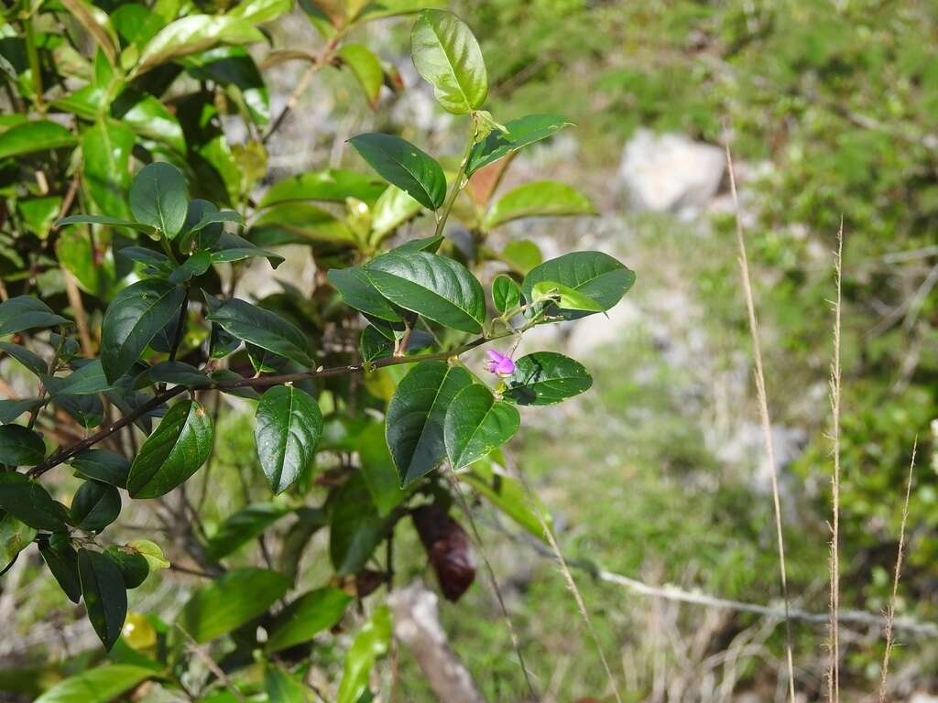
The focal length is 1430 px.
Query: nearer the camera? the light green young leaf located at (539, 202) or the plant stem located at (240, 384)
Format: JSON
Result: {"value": "plant stem"}
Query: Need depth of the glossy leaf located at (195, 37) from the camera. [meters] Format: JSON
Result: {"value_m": 0.849}
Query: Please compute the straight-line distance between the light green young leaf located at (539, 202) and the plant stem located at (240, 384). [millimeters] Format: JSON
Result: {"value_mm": 315}
